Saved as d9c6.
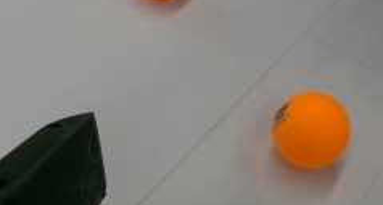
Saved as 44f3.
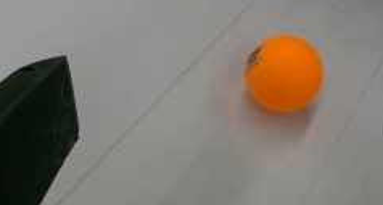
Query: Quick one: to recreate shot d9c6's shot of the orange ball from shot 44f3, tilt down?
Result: no
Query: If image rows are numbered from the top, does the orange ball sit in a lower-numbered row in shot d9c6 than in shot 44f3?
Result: no
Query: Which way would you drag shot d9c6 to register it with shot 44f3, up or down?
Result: up
